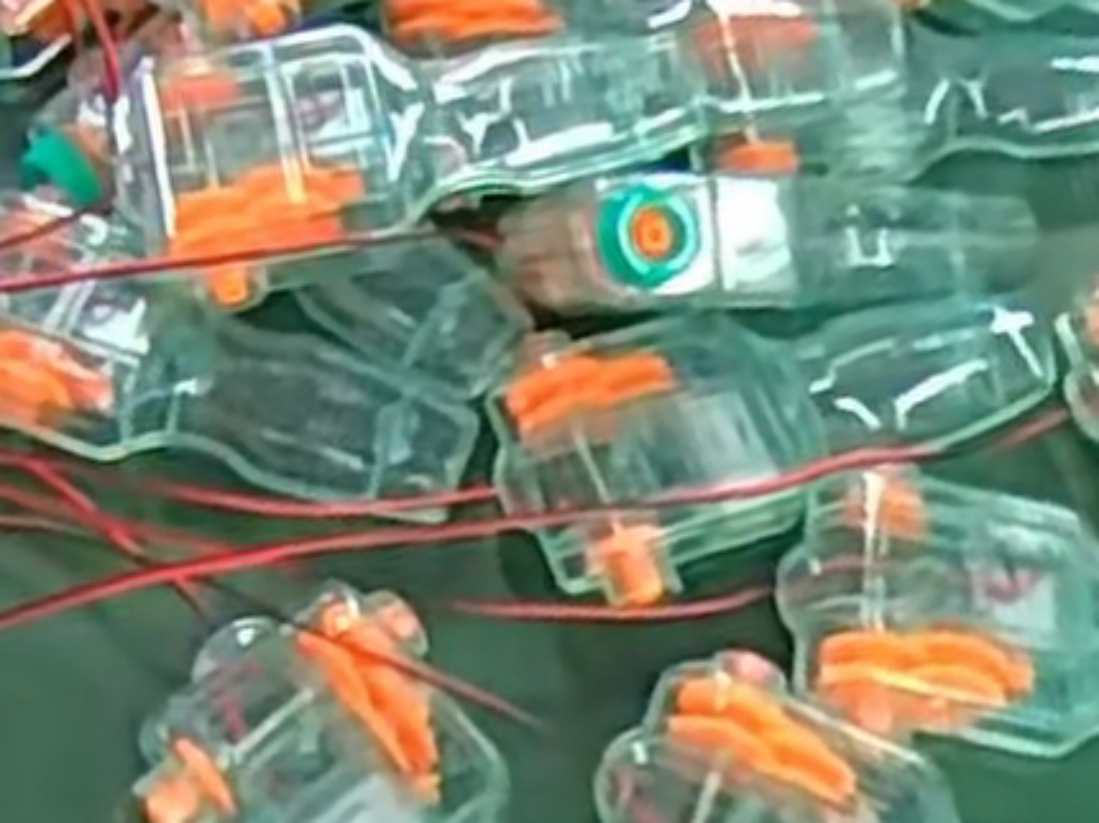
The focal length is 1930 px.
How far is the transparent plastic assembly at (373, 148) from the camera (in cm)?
43.2
